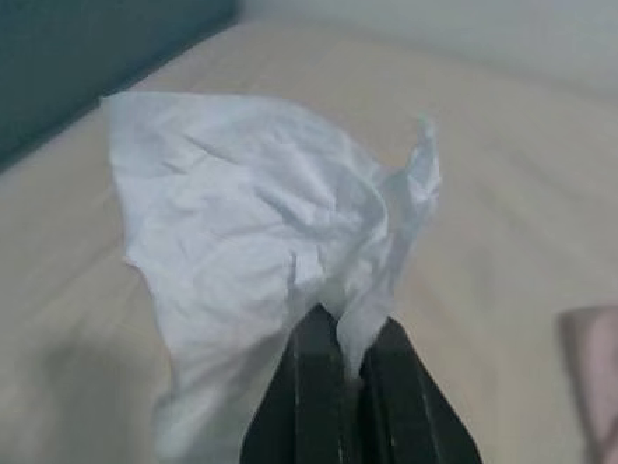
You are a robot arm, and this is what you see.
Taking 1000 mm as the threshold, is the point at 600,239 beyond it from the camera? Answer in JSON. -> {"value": false}
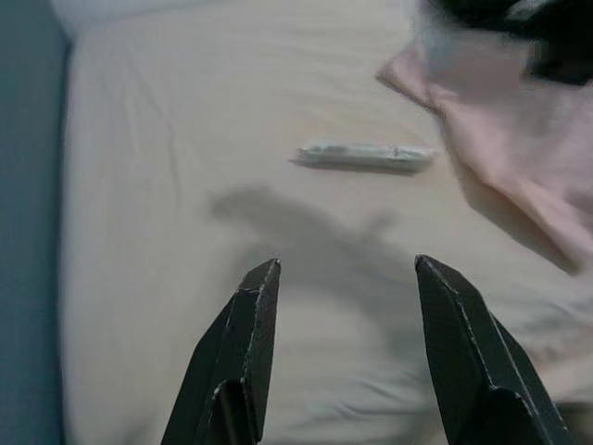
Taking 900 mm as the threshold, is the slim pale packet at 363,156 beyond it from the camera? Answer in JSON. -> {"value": false}
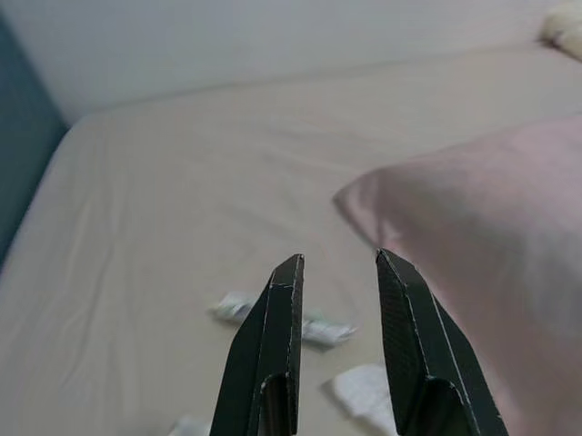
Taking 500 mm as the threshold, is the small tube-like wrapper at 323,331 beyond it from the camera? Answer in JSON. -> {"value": false}
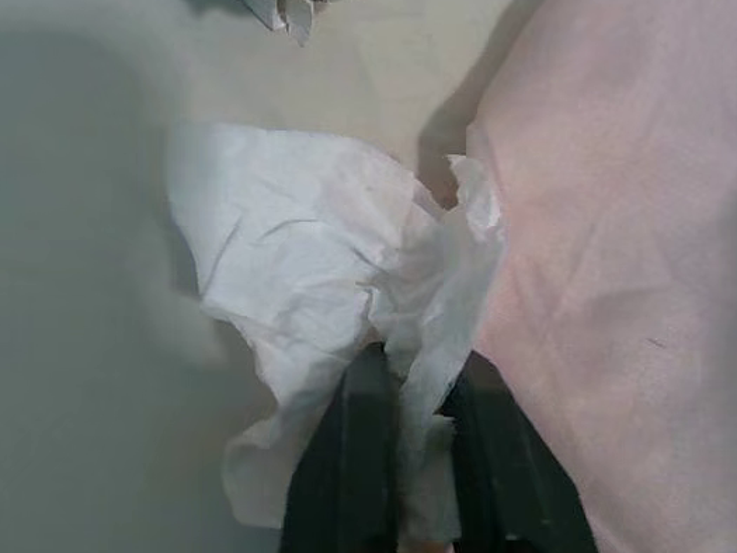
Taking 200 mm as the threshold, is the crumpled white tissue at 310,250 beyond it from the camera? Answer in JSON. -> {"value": false}
